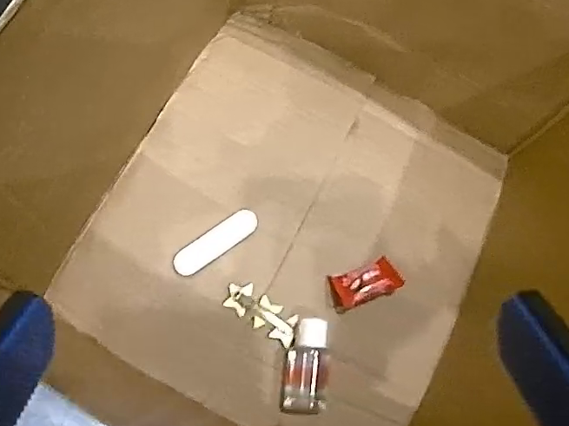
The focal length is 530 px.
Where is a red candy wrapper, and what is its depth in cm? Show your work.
Position in the image: (373, 280)
Endpoints: (331, 295), (397, 271)
Span in the image = sqrt((397 - 331)**2 + (295 - 271)**2) = 70 px
Actual span ~ 4.8 cm
Distance from the camera = focal length * actual span / span in the image = 530 * 4.8 / 70 = 36.3 cm
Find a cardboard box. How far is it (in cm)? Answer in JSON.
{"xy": [310, 26], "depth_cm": 41.8}
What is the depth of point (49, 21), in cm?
20.4
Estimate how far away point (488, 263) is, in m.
0.35
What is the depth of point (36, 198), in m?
0.27
